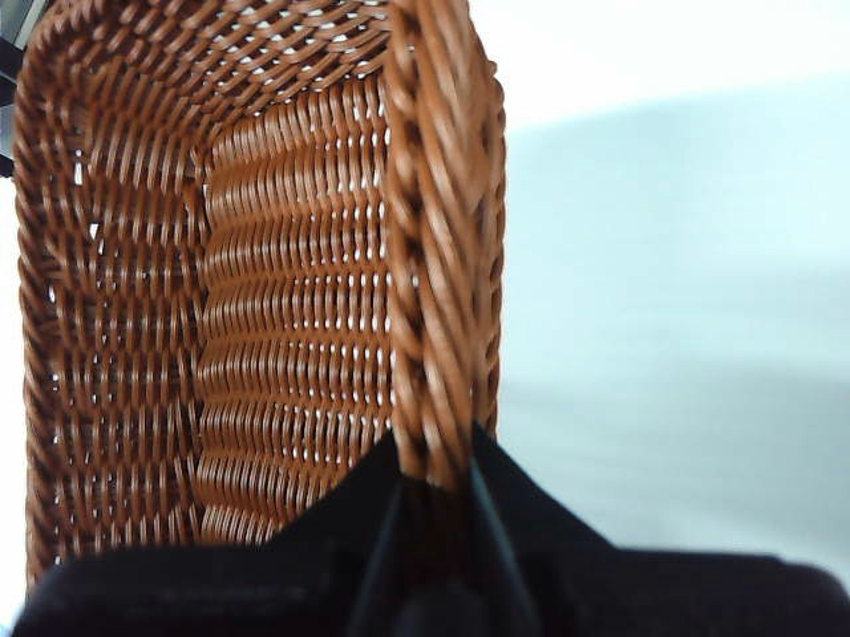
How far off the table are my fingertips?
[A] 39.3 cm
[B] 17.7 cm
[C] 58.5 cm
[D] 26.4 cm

B

